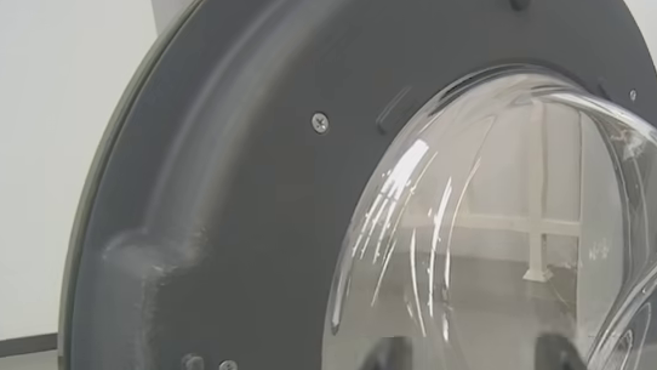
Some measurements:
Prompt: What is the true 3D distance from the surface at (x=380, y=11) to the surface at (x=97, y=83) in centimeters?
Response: roughly 121.6 cm

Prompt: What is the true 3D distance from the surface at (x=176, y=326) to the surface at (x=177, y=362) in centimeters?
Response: roughly 1.3 cm

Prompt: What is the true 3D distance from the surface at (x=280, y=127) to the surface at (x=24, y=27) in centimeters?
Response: roughly 127.5 cm

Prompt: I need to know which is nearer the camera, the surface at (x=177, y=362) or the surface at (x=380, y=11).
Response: the surface at (x=177, y=362)

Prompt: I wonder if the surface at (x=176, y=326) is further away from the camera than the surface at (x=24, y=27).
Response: no

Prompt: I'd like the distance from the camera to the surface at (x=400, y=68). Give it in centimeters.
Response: roughly 26.6 cm

